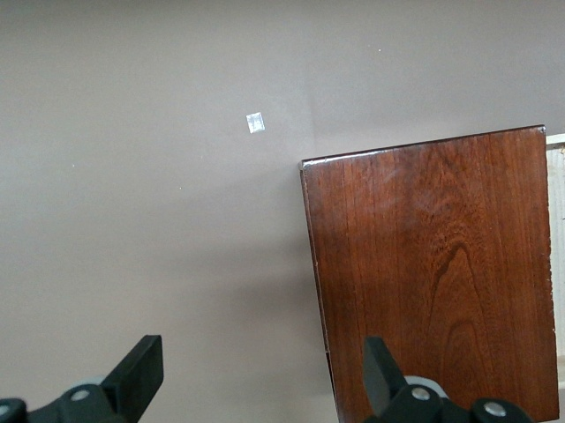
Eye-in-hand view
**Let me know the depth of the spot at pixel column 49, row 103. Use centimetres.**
About 55.5cm from the camera.

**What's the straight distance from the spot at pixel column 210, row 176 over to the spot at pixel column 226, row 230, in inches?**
It comes to 3.7in.

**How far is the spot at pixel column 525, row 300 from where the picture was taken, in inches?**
Approximately 14.9in.

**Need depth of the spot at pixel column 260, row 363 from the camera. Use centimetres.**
I'd say 61.1cm.

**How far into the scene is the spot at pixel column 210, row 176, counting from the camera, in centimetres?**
I'd estimate 56.9cm.

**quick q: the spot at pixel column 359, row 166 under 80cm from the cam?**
Yes

